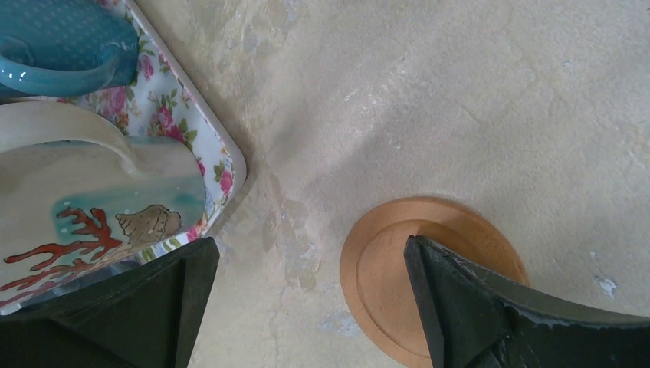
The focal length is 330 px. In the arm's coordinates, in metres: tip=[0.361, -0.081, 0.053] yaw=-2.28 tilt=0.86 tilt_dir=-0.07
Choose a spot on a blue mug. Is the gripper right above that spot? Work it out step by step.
Blue mug: pixel (61, 38)
Going straight down, the gripper lands at: (353, 224)
Offset right in the picture: about -0.167 m
Offset up in the picture: about 0.103 m
Picture right, in the arm's axes = (cos(yaw), sin(yaw)) = (cos(-2.28), sin(-2.28)) = (-0.651, -0.759)
Picture up, in the arm's axes = (-sin(yaw), cos(yaw)) = (0.759, -0.651)
Move = offset right * picture right + offset up * picture up = -0.167 * (-0.651, -0.759) + 0.103 * (0.759, -0.651) = (0.187, 0.060) m
Goal = tip + move = (0.361, -0.081) + (0.187, 0.060) = (0.548, -0.021) m
Length of the move = sqrt(0.187^2 + 0.060^2) = 0.196 m
Lined up (within 0.02 m)? 0.196 >= 0.02, so no
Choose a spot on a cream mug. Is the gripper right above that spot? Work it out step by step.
Cream mug: pixel (92, 192)
Going straight down, the gripper lands at: (353, 224)
Offset right in the picture: about -0.110 m
Offset up in the picture: about 0.018 m
Picture right, in the arm's axes = (cos(yaw), sin(yaw)) = (cos(-2.28), sin(-2.28)) = (-0.651, -0.759)
Picture up, in the arm's axes = (-sin(yaw), cos(yaw)) = (0.759, -0.651)
Move = offset right * picture right + offset up * picture up = -0.110 * (-0.651, -0.759) + 0.018 * (0.759, -0.651) = (0.085, 0.072) m
Goal = tip + move = (0.361, -0.081) + (0.085, 0.072) = (0.446, -0.009) m
Length of the move = sqrt(0.085^2 + 0.072^2) = 0.111 m
Lined up (within 0.02 m)? 0.111 >= 0.02, so no
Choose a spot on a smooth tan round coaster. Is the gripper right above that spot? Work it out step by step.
Smooth tan round coaster: pixel (391, 260)
Going straight down, the gripper lands at: (353, 224)
Offset right in the picture: about 0.025 m
Offset up in the picture: about -0.013 m
Picture right, in the arm's axes = (cos(yaw), sin(yaw)) = (cos(-2.28), sin(-2.28)) = (-0.651, -0.759)
Picture up, in the arm's axes = (-sin(yaw), cos(yaw)) = (0.759, -0.651)
Move = offset right * picture right + offset up * picture up = 0.025 * (-0.651, -0.759) + (-0.013) * (0.759, -0.651) = (-0.026, -0.011) m
Goal = tip + move = (0.361, -0.081) + (-0.026, -0.011) = (0.335, -0.092) m
Length of the move = sqrt((-0.026)^2 + (-0.011)^2) = 0.028 m
Lined up (within 0.02 m)? 0.028 >= 0.02, so no
